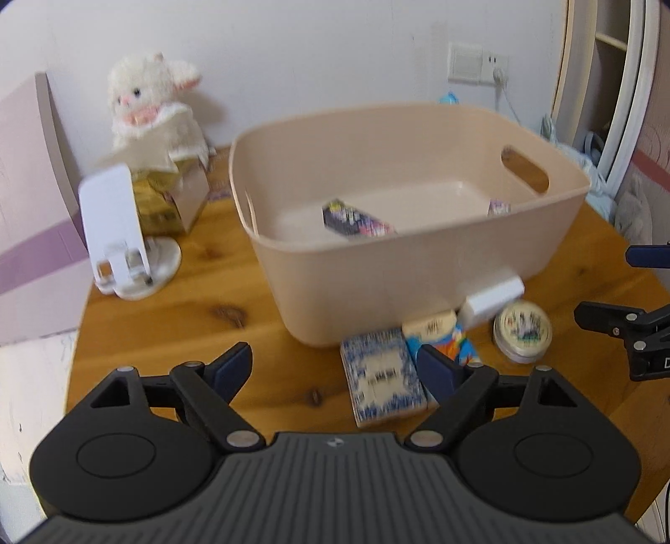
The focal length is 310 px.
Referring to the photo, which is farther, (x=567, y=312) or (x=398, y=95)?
(x=398, y=95)

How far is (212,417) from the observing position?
6.7 cm

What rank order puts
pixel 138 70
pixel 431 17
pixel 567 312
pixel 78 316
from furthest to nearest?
pixel 78 316
pixel 431 17
pixel 138 70
pixel 567 312

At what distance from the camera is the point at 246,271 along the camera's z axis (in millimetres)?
306

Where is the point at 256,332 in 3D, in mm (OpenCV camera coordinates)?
(-69, 50, 258)

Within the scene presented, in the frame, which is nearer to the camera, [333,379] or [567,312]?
[333,379]

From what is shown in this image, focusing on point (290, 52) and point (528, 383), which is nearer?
point (528, 383)

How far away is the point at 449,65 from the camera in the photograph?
521 millimetres

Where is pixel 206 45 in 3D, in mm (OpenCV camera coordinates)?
(-218, -382, 388)

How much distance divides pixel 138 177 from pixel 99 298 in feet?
0.52

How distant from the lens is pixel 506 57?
0.52 m

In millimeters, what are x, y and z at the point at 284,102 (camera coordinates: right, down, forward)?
(-96, -314, 510)

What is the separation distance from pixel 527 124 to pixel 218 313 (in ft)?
2.87

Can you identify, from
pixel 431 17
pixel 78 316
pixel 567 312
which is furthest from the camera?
pixel 78 316

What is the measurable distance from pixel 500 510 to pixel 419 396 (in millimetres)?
163

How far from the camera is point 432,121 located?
325mm

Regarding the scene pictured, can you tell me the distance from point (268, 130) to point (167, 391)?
0.26 metres

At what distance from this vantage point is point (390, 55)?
1.602 ft

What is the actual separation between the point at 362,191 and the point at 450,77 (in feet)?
1.40

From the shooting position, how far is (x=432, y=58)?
507 mm

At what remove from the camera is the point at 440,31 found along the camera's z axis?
0.46 m

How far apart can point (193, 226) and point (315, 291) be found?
0.866 feet

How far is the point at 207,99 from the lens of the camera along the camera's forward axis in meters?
0.46
